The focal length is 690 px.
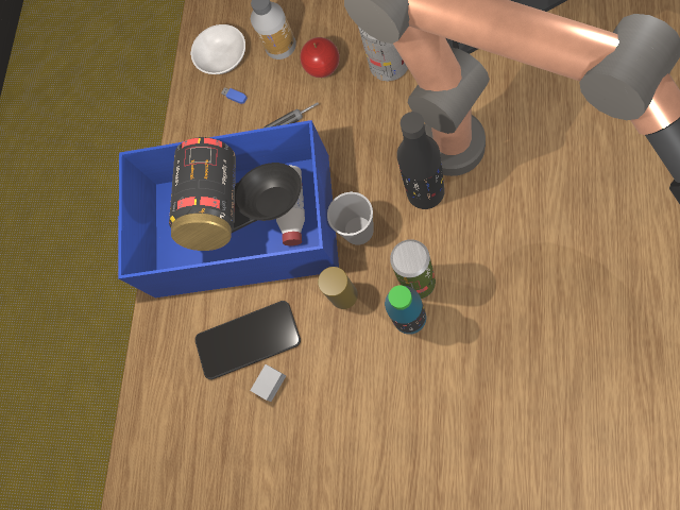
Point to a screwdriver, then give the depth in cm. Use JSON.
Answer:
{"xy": [289, 117], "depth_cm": 114.6}

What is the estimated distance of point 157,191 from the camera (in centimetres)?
117.0

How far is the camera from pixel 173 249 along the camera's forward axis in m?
1.134

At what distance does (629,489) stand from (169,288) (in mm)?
718

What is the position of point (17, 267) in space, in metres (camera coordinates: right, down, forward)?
(-1.000, 0.038, 2.198)

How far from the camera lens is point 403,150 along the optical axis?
3.039 feet

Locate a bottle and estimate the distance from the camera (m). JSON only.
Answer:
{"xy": [405, 309], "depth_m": 0.914}

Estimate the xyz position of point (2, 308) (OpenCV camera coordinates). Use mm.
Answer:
(-1030, 164, 2165)

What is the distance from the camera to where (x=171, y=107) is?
1217 millimetres

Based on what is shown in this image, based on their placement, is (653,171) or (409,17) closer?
(409,17)

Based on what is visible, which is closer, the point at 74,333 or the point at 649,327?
the point at 649,327

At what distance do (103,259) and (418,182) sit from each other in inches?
56.90

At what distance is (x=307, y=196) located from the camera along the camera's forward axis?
1.116 metres

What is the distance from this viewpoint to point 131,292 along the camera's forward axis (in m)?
2.098

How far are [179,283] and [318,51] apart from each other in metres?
0.432

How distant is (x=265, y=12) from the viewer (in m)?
1.103

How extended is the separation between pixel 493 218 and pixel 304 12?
50.7cm

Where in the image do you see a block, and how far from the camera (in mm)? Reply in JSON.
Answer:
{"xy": [268, 383], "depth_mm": 1015}

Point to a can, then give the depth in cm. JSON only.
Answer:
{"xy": [413, 267], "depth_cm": 91.2}

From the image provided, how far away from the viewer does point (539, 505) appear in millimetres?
921

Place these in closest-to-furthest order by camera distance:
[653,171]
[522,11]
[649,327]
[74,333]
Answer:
[522,11], [649,327], [653,171], [74,333]
